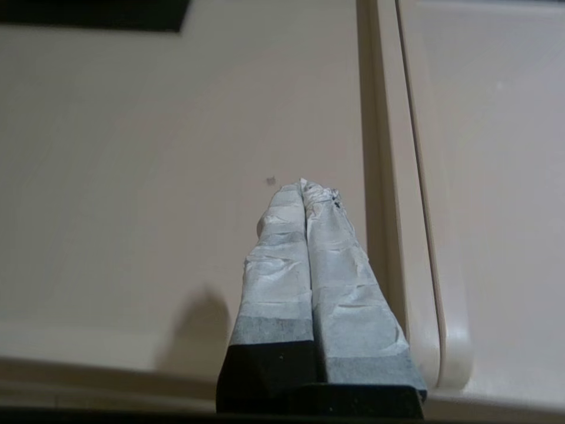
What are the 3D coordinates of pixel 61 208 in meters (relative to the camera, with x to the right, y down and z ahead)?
(-0.148, -0.002, 0.249)

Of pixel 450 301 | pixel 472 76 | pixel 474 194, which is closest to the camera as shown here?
pixel 450 301

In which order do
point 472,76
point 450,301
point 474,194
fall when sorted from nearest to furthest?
point 450,301, point 474,194, point 472,76

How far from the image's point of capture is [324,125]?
28.8 centimetres

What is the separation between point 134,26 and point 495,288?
34.7 cm

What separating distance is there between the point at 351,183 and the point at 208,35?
18.3cm

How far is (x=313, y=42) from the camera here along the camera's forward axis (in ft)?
1.057

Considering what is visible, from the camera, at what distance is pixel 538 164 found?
27.3 cm

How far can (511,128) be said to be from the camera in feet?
0.944

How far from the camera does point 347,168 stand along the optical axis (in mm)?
272

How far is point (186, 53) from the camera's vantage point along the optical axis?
31.4 centimetres

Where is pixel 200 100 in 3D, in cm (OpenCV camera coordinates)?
(-6.5, -8.7, 29.5)

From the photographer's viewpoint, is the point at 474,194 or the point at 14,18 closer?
the point at 474,194

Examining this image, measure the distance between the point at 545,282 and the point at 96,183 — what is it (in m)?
0.297

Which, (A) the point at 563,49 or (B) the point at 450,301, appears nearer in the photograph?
(B) the point at 450,301

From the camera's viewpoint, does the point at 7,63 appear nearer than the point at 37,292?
No

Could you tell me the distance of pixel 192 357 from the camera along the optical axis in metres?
0.209

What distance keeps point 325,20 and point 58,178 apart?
25.5 centimetres

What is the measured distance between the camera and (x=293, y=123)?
0.946 feet

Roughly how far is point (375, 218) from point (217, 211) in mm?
105

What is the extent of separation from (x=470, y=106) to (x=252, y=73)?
17.3 cm

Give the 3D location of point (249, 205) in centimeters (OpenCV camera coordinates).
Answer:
(-2.3, -0.4, 25.5)

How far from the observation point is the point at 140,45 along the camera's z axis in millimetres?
319
